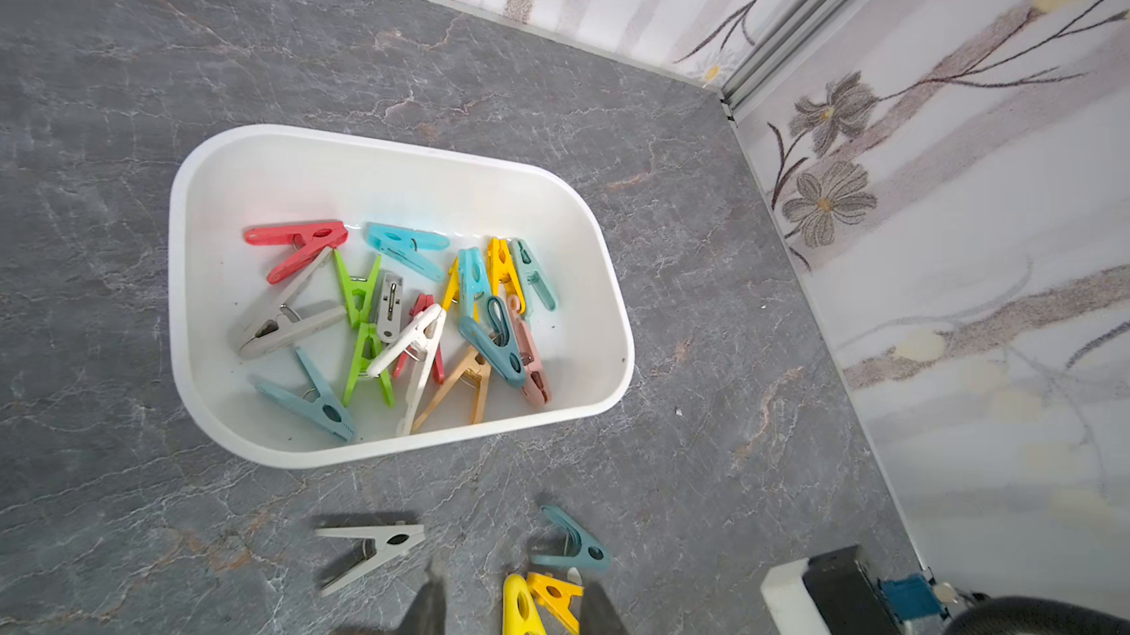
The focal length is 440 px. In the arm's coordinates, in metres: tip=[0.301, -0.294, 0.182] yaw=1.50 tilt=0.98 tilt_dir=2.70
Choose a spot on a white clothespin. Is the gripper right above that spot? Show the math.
White clothespin: pixel (399, 537)
Going straight down, the gripper lands at: (359, 577)
Gap right in the picture ≈ 0.019 m
Gap up in the picture ≈ 0.017 m
Picture right, in the arm's axes = (cos(yaw), sin(yaw)) = (cos(1.50), sin(1.50)) = (0.071, 0.997)
Picture up, in the arm's axes = (-sin(yaw), cos(yaw)) = (-0.997, 0.071)
Move = gap right × picture right + gap up × picture up = 0.019 × (0.071, 0.997) + 0.017 × (-0.997, 0.071) = (-0.016, 0.020) m
Goal = tip + move = (0.301, -0.294) + (-0.016, 0.020) = (0.285, -0.274) m
Distance to move = √((-0.016)² + 0.020²) = 0.026 m
Lined up (within 0.02 m)? 0.026 ≥ 0.02, so no
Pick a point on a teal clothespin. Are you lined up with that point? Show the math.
Teal clothespin: pixel (588, 556)
Going straight down, the gripper lands at: (359, 577)
Gap right in the picture ≈ 0.139 m
Gap up in the picture ≈ 0.009 m
Picture right, in the arm's axes = (cos(yaw), sin(yaw)) = (cos(1.50), sin(1.50)) = (0.071, 0.997)
Picture up, in the arm's axes = (-sin(yaw), cos(yaw)) = (-0.997, 0.071)
Move = gap right × picture right + gap up × picture up = 0.139 × (0.071, 0.997) + 0.009 × (-0.997, 0.071) = (0.001, 0.139) m
Goal = tip + move = (0.301, -0.294) + (0.001, 0.139) = (0.302, -0.155) m
Distance to move = √(0.001² + 0.139²) = 0.139 m
Lined up (within 0.02 m)? 0.139 ≥ 0.02, so no
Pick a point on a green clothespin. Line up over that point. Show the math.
Green clothespin: pixel (368, 347)
Going straight down, the gripper lands at: (359, 577)
Gap right in the picture ≈ -0.010 m (measured in the arm's xy plane; from this camera angle, the point appears right of the landing spot)
Gap up in the picture ≈ 0.117 m
Picture right, in the arm's axes = (cos(yaw), sin(yaw)) = (cos(1.50), sin(1.50)) = (0.071, 0.997)
Picture up, in the arm's axes = (-sin(yaw), cos(yaw)) = (-0.997, 0.071)
Move = gap right × picture right + gap up × picture up = -0.010 × (0.071, 0.997) + 0.117 × (-0.997, 0.071) = (-0.117, -0.002) m
Goal = tip + move = (0.301, -0.294) + (-0.117, -0.002) = (0.184, -0.296) m
Distance to move = √((-0.117)² + (-0.002)²) = 0.117 m
Lined up already (within 0.02 m)? 0.117 ≥ 0.02, so no
